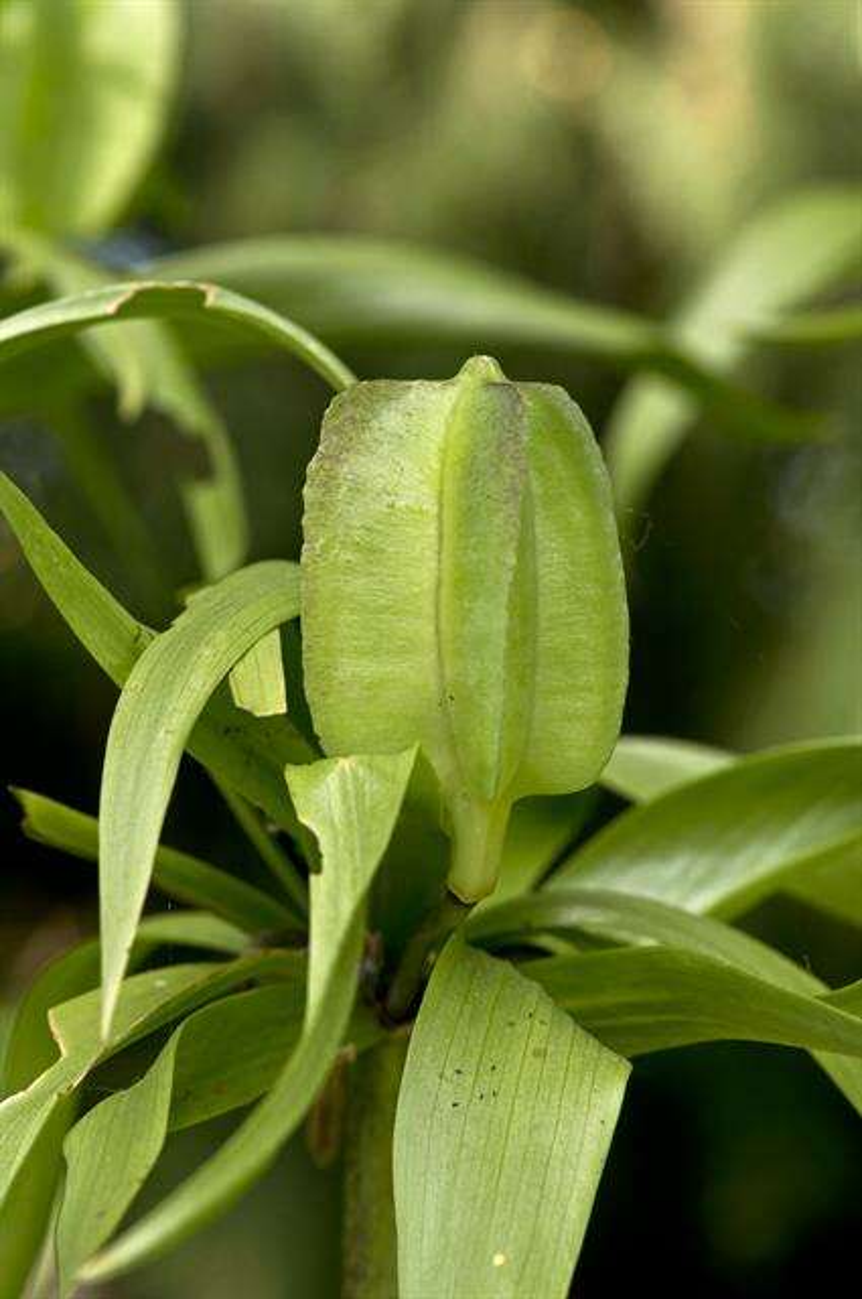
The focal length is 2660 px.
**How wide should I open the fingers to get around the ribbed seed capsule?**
~0.9 inches

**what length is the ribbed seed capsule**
~1.5 inches

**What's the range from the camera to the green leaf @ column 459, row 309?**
~12.2 inches

